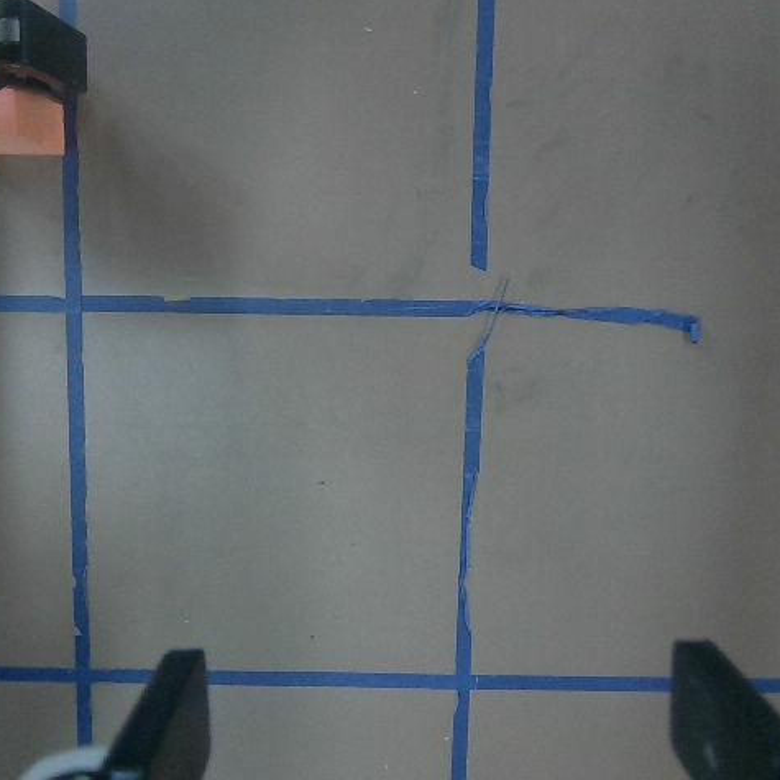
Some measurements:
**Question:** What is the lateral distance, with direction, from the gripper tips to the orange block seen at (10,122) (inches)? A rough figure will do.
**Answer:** 8 to the left

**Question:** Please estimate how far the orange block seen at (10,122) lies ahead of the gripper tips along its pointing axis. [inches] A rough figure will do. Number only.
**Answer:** 10

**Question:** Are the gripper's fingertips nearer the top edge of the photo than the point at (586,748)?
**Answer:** yes

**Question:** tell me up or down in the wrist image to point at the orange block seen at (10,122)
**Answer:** up

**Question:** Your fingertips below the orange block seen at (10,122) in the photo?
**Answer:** yes

